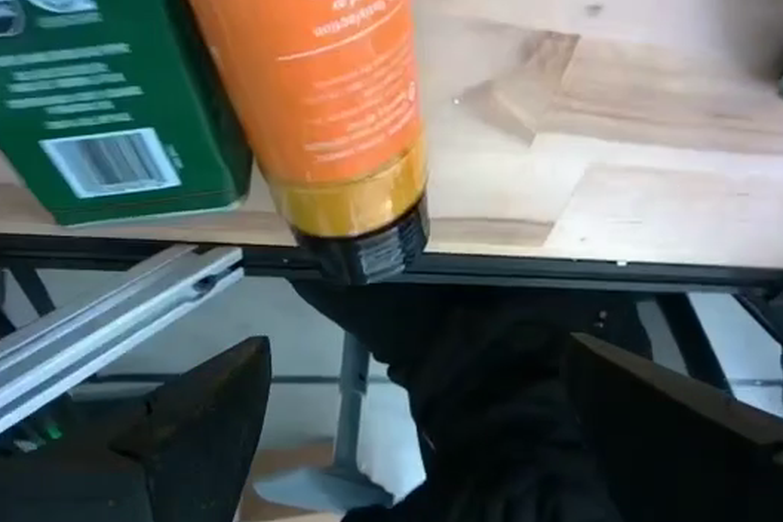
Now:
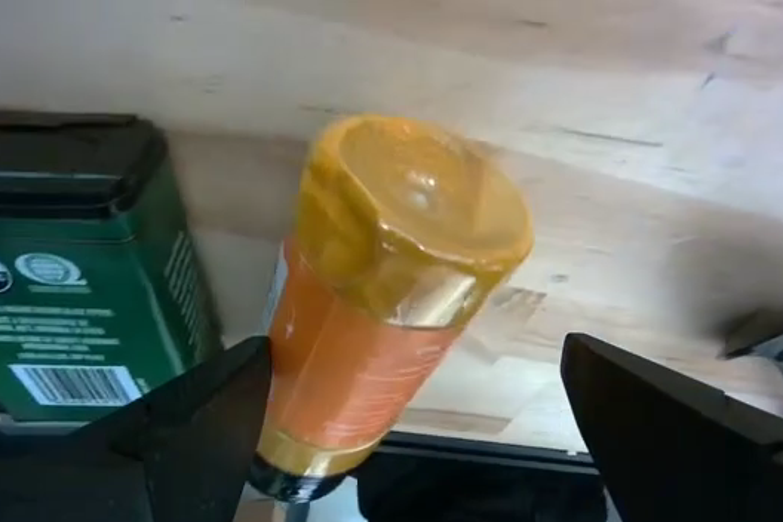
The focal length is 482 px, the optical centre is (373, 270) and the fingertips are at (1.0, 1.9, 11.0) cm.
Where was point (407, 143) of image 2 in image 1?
out of view
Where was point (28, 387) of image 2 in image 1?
[65, 173]
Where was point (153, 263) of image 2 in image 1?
out of view
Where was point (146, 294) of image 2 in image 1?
[157, 14]
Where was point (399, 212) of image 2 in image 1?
out of view
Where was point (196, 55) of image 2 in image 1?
out of view
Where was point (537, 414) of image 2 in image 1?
[582, 213]
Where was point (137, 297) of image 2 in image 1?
[148, 17]
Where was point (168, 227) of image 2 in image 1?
out of view
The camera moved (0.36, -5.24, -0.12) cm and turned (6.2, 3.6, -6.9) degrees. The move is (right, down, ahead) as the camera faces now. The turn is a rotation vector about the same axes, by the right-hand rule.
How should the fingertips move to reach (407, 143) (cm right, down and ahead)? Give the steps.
Match in image 1: out of view, so can't triangulate
Estimated depth ≈ 9.2 cm
Right of the camera = (x - centre x) * depth / focal length = (407 - 373) * 9.2 / 482 = 0.6 cm
Down from the camera = (y - centre y) * depth / focal length = (143 - 270) * 9.2 / 482 = -2.4 cm
From the fingertips = (right, down, depth) - fingertips = (0.6, -2.4, 9.2) - (1.0, 1.9, 11.0) = (-0.4, -4.3, -1.8) cm
Between the fingers? no
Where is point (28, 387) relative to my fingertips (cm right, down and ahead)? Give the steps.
Match in image 1: (65, 173)
Lens distortion: small
Without the rotation = (65, 173) rotated by (-6.2, -3.6, 6.9) degrees = (39, 185)
Disparity in y = 185 - 387 = -202 px
Pixels from centre = 185 - 270 = -85 px
Depth = (focal length * move down - pixels from centre * move ahead) / disparity = (482 * (-5.24) - (-85) * (-0.12)) / (-202) = (-2525.68 - 10.2) / (-202) = -2535.88 / (-202) = 12.6 cm
Right of the camera = (x - centre x) * depth / focal length = (28 - 373) * 12.6 / 482 = -9.0 cm
Down from the camera = (y - centre y) * depth / focal length = (387 - 270) * 12.6 / 482 = 3.1 cm
From the fingertips = (right, down, depth) - fingertips = (-9.0, 3.1, 12.6) - (1.0, 1.9, 11.0) = (-10.0, 1.2, 1.6) cm
Between the fingers? no
